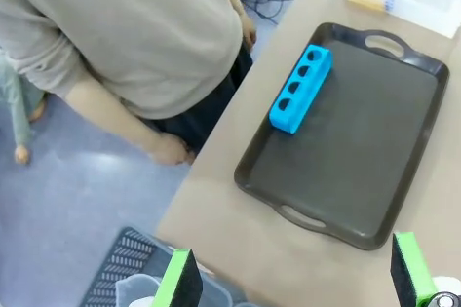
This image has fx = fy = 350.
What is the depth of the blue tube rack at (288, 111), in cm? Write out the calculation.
Real span ≈ 17.7 cm
Edges: (278, 129), (323, 47)
Span in the image = √((323 - 278)² + (129 - 47)²) = 94 px
Distance from the camera = focal length · real span / span in the image = 350 · 17.7 / 94 = 65.9 cm
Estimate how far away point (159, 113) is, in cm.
72.7
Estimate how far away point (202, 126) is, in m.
0.823
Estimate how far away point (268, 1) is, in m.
1.939
